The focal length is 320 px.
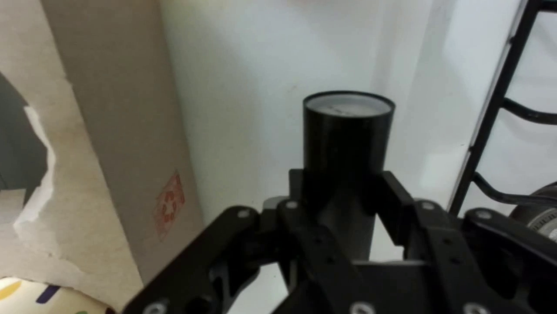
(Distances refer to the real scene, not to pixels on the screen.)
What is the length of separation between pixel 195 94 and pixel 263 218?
8.4cm

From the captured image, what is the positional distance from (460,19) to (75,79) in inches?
7.90

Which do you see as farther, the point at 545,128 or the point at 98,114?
the point at 545,128

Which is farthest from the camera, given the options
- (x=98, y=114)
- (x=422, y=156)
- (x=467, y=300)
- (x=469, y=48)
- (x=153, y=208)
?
(x=422, y=156)

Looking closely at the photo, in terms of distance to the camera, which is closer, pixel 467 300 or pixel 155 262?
pixel 467 300

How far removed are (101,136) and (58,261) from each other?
0.060m

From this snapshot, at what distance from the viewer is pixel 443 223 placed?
115mm

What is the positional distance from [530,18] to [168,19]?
0.208m

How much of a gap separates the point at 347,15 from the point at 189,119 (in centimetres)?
9.9

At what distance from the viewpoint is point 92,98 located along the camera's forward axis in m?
0.104

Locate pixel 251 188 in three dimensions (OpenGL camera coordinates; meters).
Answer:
(-0.019, -0.019, -0.205)

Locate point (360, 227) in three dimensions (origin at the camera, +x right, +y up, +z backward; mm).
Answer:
(39, -34, -156)

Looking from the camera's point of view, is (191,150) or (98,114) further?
(191,150)

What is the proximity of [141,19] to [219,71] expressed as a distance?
0.144ft

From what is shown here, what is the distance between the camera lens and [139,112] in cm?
13.3

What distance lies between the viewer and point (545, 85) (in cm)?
21.7

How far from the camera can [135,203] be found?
0.130 metres

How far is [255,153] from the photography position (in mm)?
192

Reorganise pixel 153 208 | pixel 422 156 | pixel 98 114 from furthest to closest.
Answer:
pixel 422 156, pixel 153 208, pixel 98 114

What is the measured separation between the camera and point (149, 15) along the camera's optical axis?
14.2 cm

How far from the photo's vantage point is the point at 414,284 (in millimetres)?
88

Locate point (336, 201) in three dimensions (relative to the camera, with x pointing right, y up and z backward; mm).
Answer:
(25, -20, -147)

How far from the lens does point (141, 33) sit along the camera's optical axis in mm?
135
